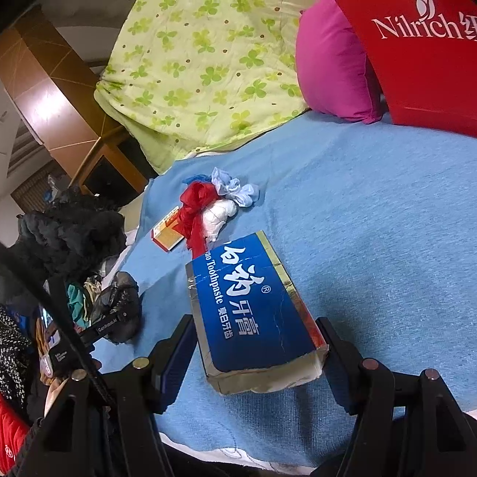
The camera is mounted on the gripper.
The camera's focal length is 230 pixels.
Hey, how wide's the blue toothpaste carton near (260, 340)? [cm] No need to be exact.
Maybe 5 cm.
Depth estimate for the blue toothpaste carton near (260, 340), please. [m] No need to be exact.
The camera is 0.09 m from the blue toothpaste carton near (260, 340).
